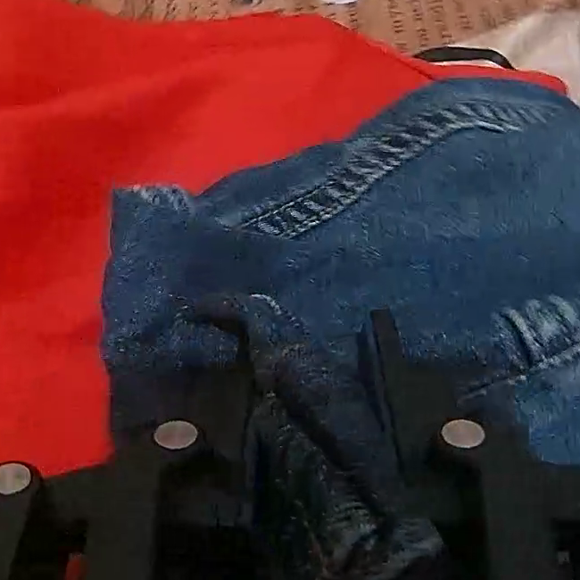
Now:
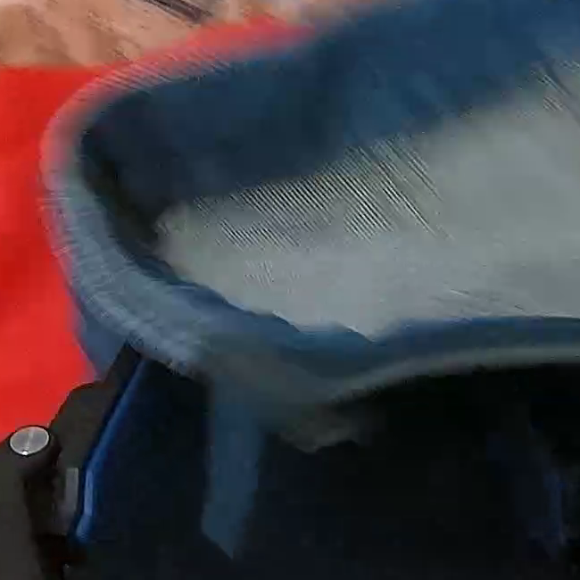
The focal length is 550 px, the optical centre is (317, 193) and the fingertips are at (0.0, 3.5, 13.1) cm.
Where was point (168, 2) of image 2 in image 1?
out of view
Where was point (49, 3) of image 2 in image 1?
out of view
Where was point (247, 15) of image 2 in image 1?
[294, 8]
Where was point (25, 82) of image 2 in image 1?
[40, 13]
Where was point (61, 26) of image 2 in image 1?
out of view
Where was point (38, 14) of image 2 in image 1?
out of view
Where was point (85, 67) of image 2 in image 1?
[108, 14]
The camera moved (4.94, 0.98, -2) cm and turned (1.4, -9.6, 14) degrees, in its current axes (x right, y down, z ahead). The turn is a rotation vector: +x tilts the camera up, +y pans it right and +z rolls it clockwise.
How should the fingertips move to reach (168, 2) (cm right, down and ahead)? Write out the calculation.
Match in image 1: out of view, so can't triangulate
Estimated depth ≈ 27.5 cm
Right of the camera ≈ -8.0 cm
Down from the camera ≈ -10.3 cm
From the fingertips = (right, down, depth) − fingertips = (-8.0, -10.3, 27.5) − (0.0, 3.5, 13.1) = (-8.0, -13.8, 14.4) cm
Between the fingers? no
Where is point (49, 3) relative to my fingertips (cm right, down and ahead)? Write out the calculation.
Match in image 1: out of view, so can't triangulate
Estimated depth ≈ 25.4 cm
Right of the camera ≈ -14.2 cm
Down from the camera ≈ -10.1 cm
From the fingertips = (right, down, depth) − fingertips = (-14.2, -10.1, 25.4) − (0.0, 3.5, 13.1) = (-14.2, -13.6, 12.3) cm
Between the fingers? no
